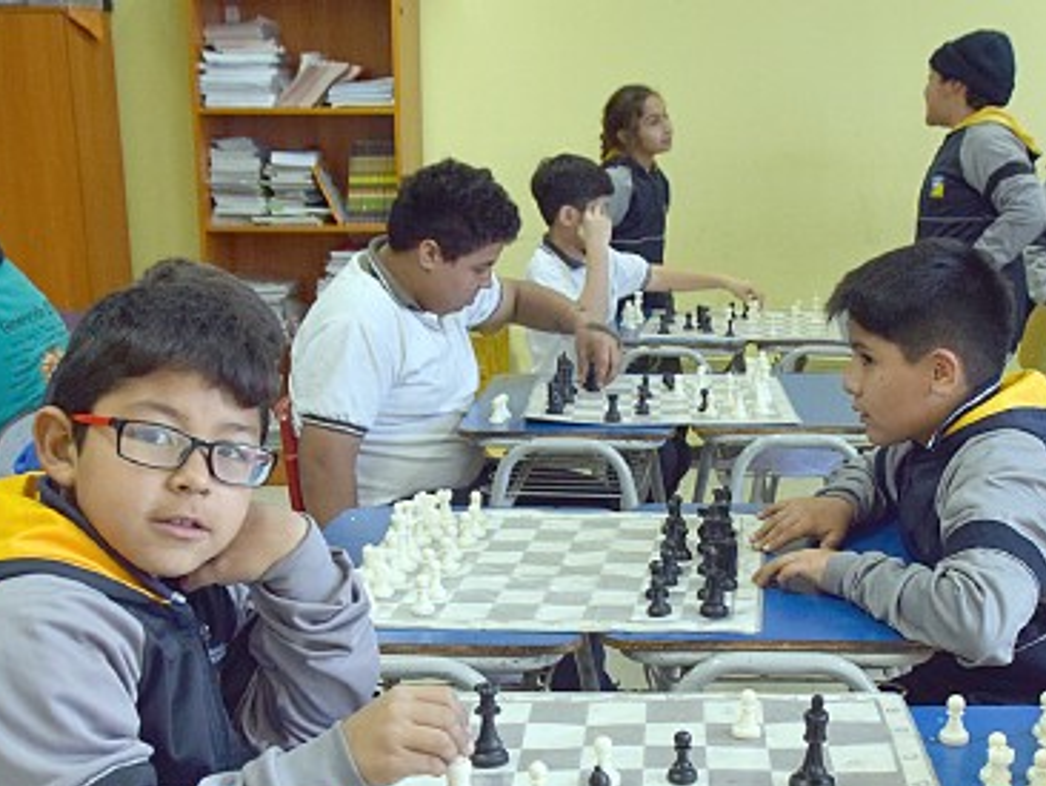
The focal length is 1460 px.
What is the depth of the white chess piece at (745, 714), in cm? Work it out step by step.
Endpoints: (748, 689), (746, 739)
Physical span ≈ 6.5 cm
Apparent span = √((748 - 746)² + (739 - 689)²) = 50 px
Distance from the camera = focal length × physical span / apparent span = 1460 × 6.5 / 50 = 189.8 cm
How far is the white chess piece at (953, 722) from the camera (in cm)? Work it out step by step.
Endpoints: (953, 694), (953, 747)
Physical span ≈ 6.8 cm
Apparent span = 747 - 694 = 53 px
Distance from the camera = focal length × physical span / apparent span = 1460 × 6.8 / 53 = 187.3 cm
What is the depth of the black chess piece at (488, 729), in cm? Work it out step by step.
Endpoints: (490, 683), (490, 768)
Physical span ≈ 10.3 cm
Apparent span = 768 - 683 = 85 px
Distance from the camera = focal length × physical span / apparent span = 1460 × 10.3 / 85 = 176.9 cm
